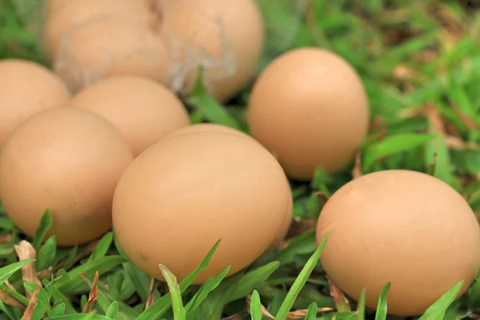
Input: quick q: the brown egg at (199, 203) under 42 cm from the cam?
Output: Yes.
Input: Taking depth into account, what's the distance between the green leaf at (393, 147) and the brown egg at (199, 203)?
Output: 10.4 cm.
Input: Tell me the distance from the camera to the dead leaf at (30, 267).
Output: 26.8 cm.
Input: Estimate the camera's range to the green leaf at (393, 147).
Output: 32.2 cm.
